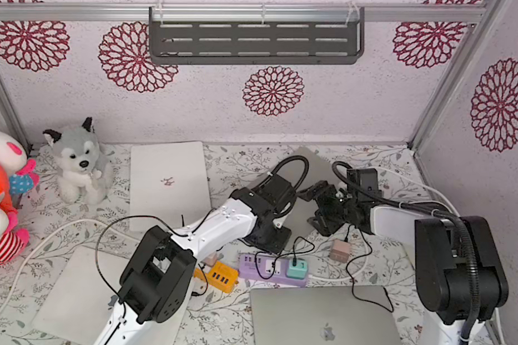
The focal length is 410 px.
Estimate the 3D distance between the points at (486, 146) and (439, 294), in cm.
62.7
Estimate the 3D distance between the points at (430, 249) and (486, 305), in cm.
10.0
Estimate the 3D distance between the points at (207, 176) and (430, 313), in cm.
69.2
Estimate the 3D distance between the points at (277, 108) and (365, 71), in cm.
25.1
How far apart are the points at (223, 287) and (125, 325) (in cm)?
33.5
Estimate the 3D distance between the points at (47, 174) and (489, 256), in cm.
104.1
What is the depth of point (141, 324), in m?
0.634
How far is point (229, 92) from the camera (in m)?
1.143
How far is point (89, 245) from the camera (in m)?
1.020
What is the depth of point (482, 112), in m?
1.006
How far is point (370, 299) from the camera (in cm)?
91.4
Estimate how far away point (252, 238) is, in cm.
89.1
